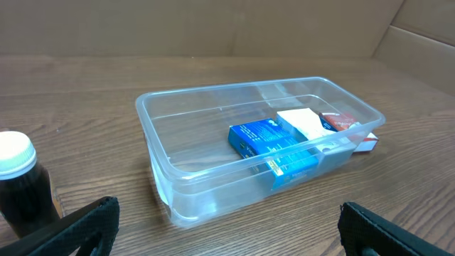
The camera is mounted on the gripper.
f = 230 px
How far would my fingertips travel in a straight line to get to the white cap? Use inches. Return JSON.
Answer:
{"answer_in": 6.1}
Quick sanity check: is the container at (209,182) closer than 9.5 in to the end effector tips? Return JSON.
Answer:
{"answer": true}
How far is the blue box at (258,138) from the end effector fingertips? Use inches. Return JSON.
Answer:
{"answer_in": 9.4}
